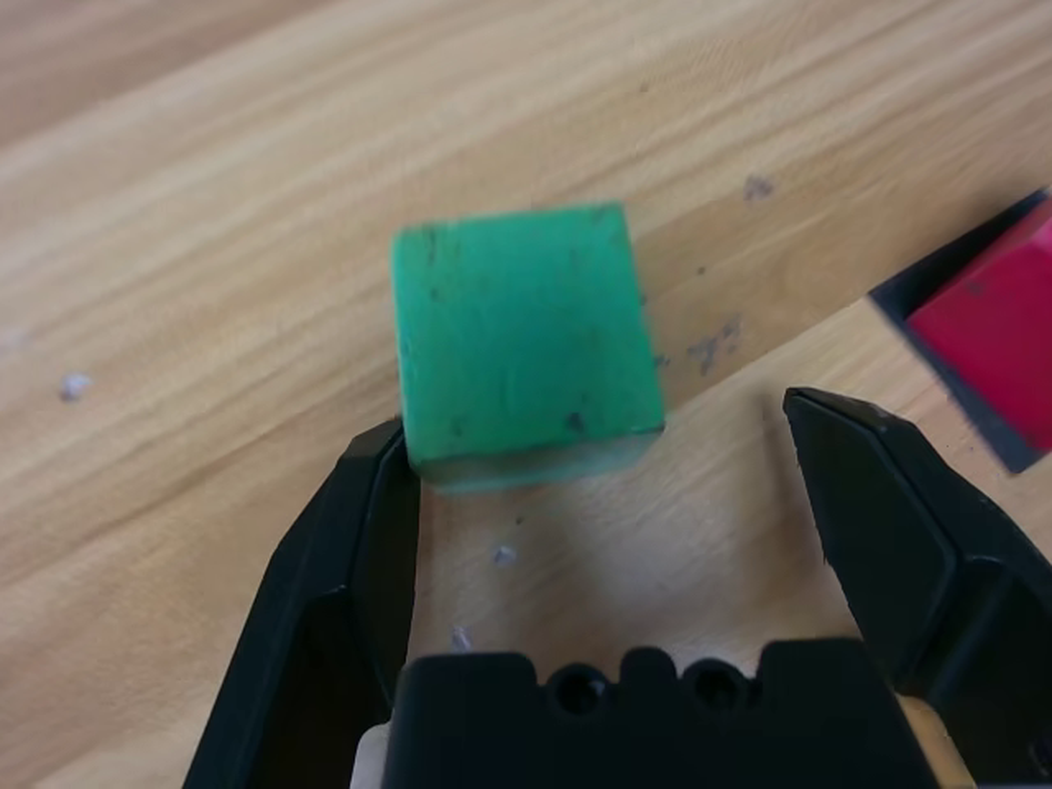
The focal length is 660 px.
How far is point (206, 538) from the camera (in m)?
0.14
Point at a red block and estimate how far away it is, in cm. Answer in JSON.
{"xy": [988, 321], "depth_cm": 13.0}
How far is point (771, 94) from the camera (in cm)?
16.8
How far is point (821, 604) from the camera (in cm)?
13.6
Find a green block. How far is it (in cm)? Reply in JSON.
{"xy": [528, 370], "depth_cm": 11.1}
